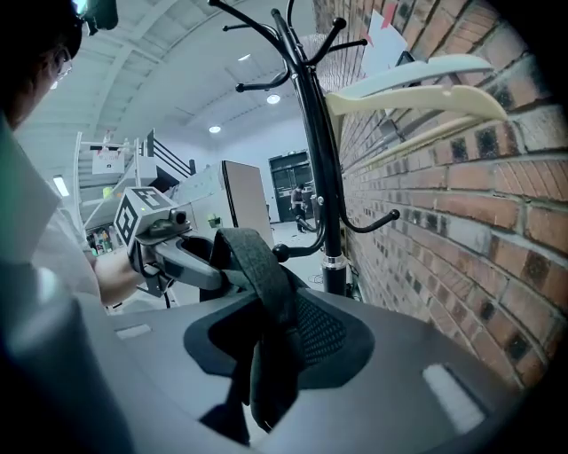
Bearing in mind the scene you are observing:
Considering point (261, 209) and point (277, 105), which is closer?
point (261, 209)

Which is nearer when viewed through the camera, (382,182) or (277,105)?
(382,182)

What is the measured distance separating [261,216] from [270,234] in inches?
16.68

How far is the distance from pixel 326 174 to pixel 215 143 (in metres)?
6.911

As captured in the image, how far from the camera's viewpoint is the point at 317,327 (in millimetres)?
76

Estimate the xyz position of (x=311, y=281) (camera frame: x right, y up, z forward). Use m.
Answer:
(0.349, -0.754, 1.697)

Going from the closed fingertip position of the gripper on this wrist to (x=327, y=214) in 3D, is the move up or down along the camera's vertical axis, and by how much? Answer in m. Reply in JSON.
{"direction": "up", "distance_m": 0.072}

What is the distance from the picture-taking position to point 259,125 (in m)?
4.675

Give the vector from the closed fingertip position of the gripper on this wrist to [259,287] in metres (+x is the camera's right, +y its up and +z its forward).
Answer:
(-0.012, 0.006, -0.011)

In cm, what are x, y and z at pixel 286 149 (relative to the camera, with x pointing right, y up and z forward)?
(4.8, 295.4, 480.5)

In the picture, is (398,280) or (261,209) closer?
(398,280)

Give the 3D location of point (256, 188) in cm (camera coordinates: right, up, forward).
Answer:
(-50.5, 66.5, 234.1)

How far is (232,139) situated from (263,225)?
4903 mm

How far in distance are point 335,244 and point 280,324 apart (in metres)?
0.174

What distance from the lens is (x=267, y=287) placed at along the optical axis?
0.098 meters

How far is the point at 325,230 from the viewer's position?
22.1 cm

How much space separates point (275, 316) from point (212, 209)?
2.110 metres

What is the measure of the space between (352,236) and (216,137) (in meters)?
6.755

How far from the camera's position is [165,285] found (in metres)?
0.154

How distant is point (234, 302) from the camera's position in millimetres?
75

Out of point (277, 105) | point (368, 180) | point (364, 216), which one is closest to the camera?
point (368, 180)

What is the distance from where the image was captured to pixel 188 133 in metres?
3.956

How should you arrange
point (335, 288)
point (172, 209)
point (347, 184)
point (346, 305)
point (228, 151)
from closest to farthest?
point (346, 305), point (172, 209), point (335, 288), point (347, 184), point (228, 151)

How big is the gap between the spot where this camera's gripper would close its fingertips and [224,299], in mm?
44

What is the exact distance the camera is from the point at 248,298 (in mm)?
85

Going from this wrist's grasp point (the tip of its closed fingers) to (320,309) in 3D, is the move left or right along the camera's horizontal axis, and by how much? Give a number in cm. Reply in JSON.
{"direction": "right", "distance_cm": 2.9}

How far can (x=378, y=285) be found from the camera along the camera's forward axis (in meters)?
0.728
